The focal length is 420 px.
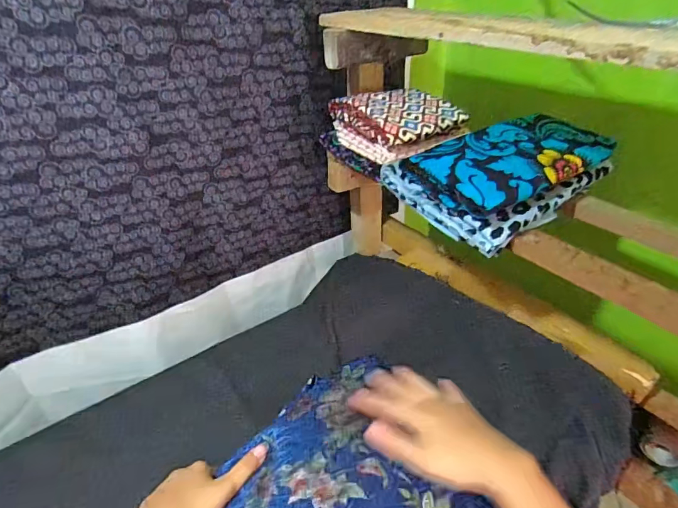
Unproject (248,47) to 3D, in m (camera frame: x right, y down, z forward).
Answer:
(-0.146, -0.331, 0.668)

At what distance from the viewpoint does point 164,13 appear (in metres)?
0.58

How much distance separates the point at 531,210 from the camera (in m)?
0.52

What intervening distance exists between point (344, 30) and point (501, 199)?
0.36 m

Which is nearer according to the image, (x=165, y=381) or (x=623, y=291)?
(x=623, y=291)

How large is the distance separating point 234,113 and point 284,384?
44.9 centimetres

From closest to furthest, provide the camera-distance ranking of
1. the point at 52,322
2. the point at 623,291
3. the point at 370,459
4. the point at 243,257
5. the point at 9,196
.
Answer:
1. the point at 370,459
2. the point at 623,291
3. the point at 9,196
4. the point at 52,322
5. the point at 243,257

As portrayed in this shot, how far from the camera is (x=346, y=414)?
0.43 metres

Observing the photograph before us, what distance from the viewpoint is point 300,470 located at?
0.38 metres

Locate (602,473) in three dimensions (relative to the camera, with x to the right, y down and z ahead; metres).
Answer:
(0.302, 0.253, 0.478)

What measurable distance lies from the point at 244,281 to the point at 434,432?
567 mm

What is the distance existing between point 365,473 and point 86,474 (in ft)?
1.20

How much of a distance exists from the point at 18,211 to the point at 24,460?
328 mm

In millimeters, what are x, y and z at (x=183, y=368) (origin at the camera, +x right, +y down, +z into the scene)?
(-227, 168, 609)

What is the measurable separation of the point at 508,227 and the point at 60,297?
0.68 m

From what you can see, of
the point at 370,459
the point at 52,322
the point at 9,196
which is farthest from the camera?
the point at 52,322

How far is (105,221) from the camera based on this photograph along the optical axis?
0.65 meters

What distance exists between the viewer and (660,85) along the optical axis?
69.5 cm

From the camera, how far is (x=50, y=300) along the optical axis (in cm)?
66.6

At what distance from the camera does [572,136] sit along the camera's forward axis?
1.929 ft

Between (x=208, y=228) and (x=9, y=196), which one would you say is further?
(x=208, y=228)

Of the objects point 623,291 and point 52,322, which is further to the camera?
point 52,322

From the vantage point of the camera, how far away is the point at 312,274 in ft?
3.17
